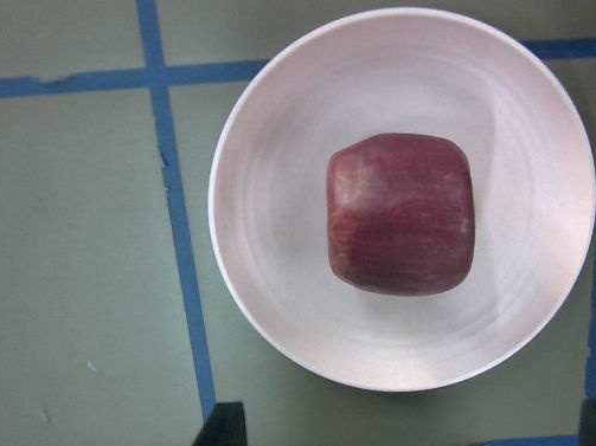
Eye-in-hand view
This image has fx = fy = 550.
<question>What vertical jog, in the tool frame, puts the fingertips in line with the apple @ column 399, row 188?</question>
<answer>up: 0.061 metres</answer>
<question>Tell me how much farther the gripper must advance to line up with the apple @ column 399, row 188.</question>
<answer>0.083 metres</answer>
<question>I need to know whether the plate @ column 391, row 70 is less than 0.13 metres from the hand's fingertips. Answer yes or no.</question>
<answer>no</answer>
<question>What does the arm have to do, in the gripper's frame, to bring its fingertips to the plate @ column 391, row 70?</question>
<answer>left: 0.004 metres / up: 0.117 metres / forward: 0.143 metres</answer>
